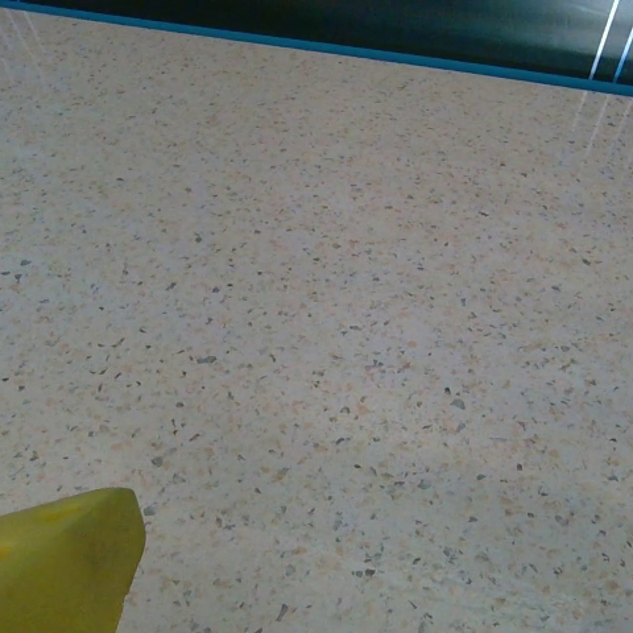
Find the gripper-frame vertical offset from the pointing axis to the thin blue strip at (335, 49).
8.6 cm up.
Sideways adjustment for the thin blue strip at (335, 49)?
4.6 cm left.
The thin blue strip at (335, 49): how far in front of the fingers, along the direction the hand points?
39.8 cm.
